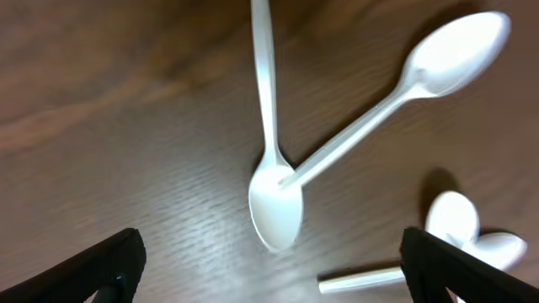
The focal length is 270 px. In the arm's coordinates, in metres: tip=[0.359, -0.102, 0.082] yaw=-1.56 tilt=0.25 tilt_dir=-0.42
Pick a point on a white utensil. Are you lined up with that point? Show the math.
White utensil: pixel (456, 53)
Spot straight below the gripper: (253, 176)
Gap right in the image: about 0.132 m
Gap up in the image: about 0.080 m
Image right, in the arm's axes = (cos(yaw), sin(yaw)) = (cos(-1.56), sin(-1.56)) = (0.011, -1.000)
Image up, in the arm's axes = (-sin(yaw), cos(yaw)) = (1.000, 0.011)
Move = gap right * image right + gap up * image up = 0.132 * (0.011, -1.000) + 0.080 * (1.000, 0.011) = (0.081, -0.131) m
Target = tip + move = (0.359, -0.102) + (0.081, -0.131) = (0.440, -0.233) m
Distance to move = sqrt(0.081^2 + (-0.131)^2) = 0.154 m
Lined up (within 0.02 m)? 0.154 >= 0.02, so no
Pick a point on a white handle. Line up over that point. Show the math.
White handle: pixel (379, 278)
Spot straight below the gripper: (253, 176)
Gap right in the image: about 0.099 m
Gap up in the image: about -0.088 m
Image right, in the arm's axes = (cos(yaw), sin(yaw)) = (cos(-1.56), sin(-1.56)) = (0.011, -1.000)
Image up, in the arm's axes = (-sin(yaw), cos(yaw)) = (1.000, 0.011)
Move = gap right * image right + gap up * image up = 0.099 * (0.011, -1.000) + (-0.088) * (1.000, 0.011) = (-0.087, -0.100) m
Target = tip + move = (0.359, -0.102) + (-0.087, -0.100) = (0.272, -0.202) m
Distance to move = sqrt((-0.087)^2 + (-0.100)^2) = 0.133 m
Lined up already (within 0.02 m)? 0.133 >= 0.02, so no
